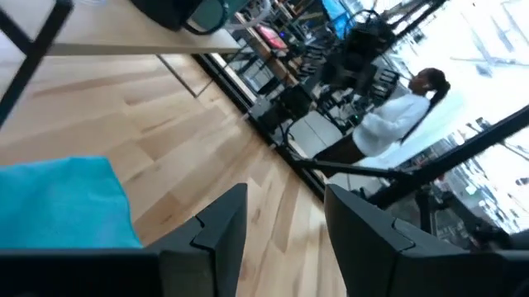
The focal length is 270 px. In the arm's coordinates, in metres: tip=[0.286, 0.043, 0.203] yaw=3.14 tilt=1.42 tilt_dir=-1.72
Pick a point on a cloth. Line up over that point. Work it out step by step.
Cloth: at (63, 202)
Spot straight below the gripper: below the image
Error right in the image ≈ -0.071 m
Error up in the image ≈ 0.101 m
Image right, in the arm's axes = (cos(yaw), sin(yaw)) = (cos(3.14), sin(3.14)) = (-1.000, 0.002)
Image up, in the arm's axes = (-sin(yaw), cos(yaw)) = (-0.002, -1.000)
Move = error right * image right + error up * image up = -0.071 * (-1.000, 0.002) + 0.101 * (-0.002, -1.000) = (0.071, -0.101) m
New position = tip + move = (0.286, 0.043) + (0.071, -0.101) = (0.357, -0.058) m
Length of the move = sqrt(0.071^2 + (-0.101)^2) = 0.123 m
Lined up to begin with (within 0.02 m)? 0.123 >= 0.02, so no
